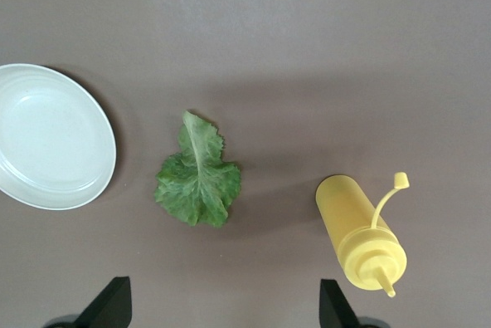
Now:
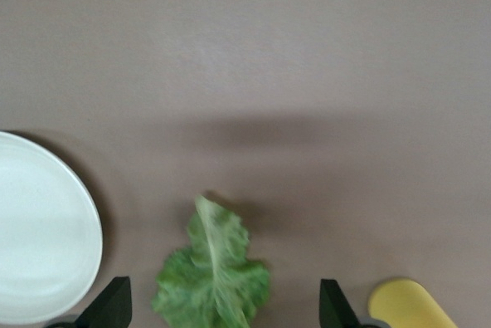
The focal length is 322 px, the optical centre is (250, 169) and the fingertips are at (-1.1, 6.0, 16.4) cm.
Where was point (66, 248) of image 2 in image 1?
[89, 157]
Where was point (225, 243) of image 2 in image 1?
[205, 147]
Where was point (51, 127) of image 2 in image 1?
[71, 62]
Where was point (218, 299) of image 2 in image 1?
[202, 190]
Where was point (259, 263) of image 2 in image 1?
[231, 163]
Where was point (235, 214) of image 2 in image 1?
[212, 125]
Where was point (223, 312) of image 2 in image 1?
[206, 200]
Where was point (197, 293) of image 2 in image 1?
[187, 186]
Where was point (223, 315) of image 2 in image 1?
[207, 203]
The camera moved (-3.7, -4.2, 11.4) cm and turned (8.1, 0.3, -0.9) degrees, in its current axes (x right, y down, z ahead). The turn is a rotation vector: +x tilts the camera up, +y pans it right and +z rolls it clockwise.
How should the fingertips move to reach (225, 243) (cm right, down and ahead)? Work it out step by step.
Match in image 1: (205, 147)
Lens distortion: small
Corrected for the turn = (205, 147) rotated by (-8.1, -0.3, 0.9) degrees = (203, 192)
Disparity in y = 192 − 243 = -51 px
Pixels from centre = 192 − 169 = 23 px
Depth = (focal length × move down − pixels from centre × move ahead) / disparity = (322 × (-4.2) − 23 × 11.4) / (-51) = (-1352.4 − 262.2) / (-51) = -1614.6 / (-51) = 31.7 cm
Right of the camera = (x − centre x) × depth / focal length = (225 − 250) × 31.7 / 322 = -2.5 cm
Down from the camera = (y − centre y) × depth / focal length = (243 − 169) × 31.7 / 322 = 7.3 cm
Offset = (right, down, depth) − fingertips = (-2.5, 7.3, 31.7) − (-1.1, 6.0, 16.4) = (-1.4, 1.3, 15.3) cm
If I closed now, would that point be between the fingertips? no
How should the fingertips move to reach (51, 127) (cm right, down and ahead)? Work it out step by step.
Match in image 1: (71, 62)
Lens distortion: small
Corrected for the turn = (71, 62) rotated by (-8.1, -0.3, 0.9) degrees = (77, 108)
Disparity in x = 77 − 51 = 26 px
Pixels from centre = 77 − 250 = -173 px
Depth = (focal length × move right − pixels from centre × move ahead) / disparity = (322 × (-3.7) − (-173) × 11.4) / 26 = (-1191.4 − (-1972.2)) / 26 = 780.8 / 26 = 30.0 cm
Right of the camera ≈ -18.8 cm
Down from the camera ≈ -4.0 cm
Offset = (right, down, depth) − fingertips = (-18.8, -4.0, 30.0) − (-1.1, 6.0, 16.4) = (-17.7, -10.0, 13.6) cm
If I closed now, would that point be between the fingertips? no
